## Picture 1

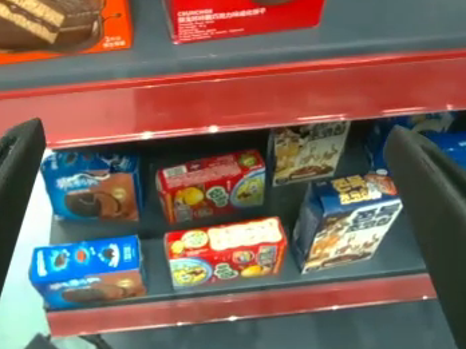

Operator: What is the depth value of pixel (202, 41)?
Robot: 11.0 in.
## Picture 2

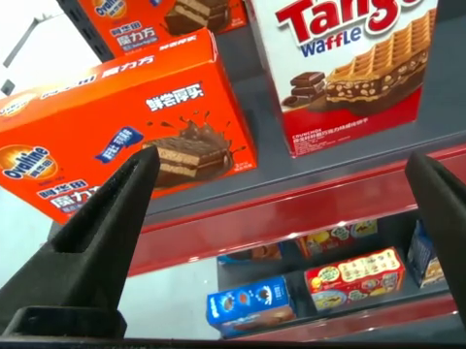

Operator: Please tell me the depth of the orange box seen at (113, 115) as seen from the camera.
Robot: 7.8 in.
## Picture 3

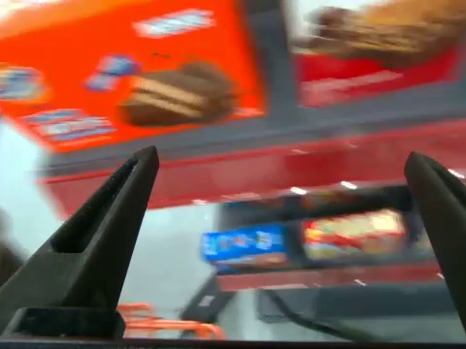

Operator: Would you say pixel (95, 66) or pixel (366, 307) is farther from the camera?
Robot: Pixel (366, 307).
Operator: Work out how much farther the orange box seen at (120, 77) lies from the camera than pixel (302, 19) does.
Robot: 1.5 in.
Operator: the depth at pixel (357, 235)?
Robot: 18.7 in.
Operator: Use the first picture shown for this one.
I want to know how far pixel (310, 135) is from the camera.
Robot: 24.6 in.
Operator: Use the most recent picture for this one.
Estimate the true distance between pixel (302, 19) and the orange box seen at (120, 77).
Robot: 4.4 in.
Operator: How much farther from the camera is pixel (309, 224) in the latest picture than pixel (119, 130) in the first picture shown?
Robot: 9.1 in.
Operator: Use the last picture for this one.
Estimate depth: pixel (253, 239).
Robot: 20.1 in.
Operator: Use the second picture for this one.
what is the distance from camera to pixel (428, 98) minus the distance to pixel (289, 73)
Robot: 1.9 in.
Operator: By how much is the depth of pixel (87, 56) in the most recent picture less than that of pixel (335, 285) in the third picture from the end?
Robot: 17.2 in.
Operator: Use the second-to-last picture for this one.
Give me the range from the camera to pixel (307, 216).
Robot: 9.1 in.
